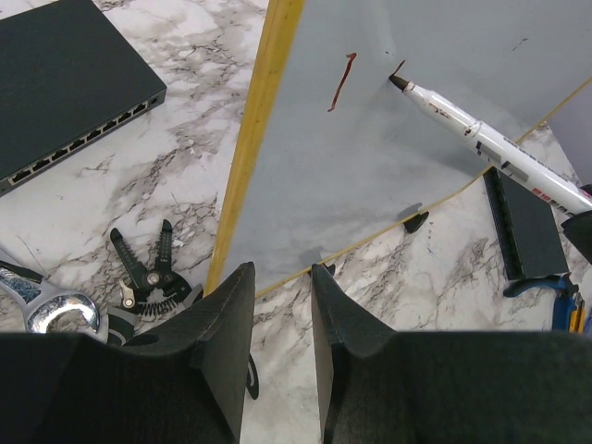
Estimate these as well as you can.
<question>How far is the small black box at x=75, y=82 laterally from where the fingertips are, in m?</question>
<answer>Left by 0.166 m.</answer>
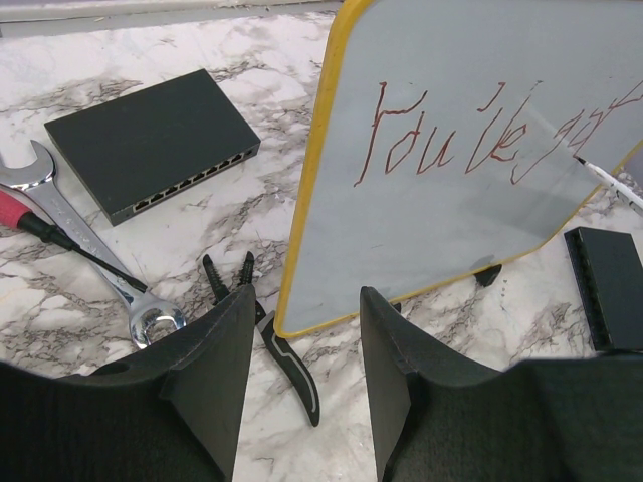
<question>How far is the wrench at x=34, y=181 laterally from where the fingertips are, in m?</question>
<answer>Left by 0.236 m.</answer>
